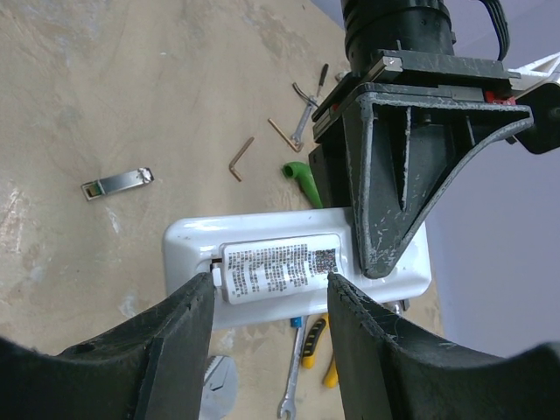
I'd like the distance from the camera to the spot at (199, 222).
16 centimetres.
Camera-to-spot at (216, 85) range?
44 centimetres.
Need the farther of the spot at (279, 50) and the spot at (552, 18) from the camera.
The spot at (552, 18).
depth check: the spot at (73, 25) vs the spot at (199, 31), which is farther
The spot at (199, 31).
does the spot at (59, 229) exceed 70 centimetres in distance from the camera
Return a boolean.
False
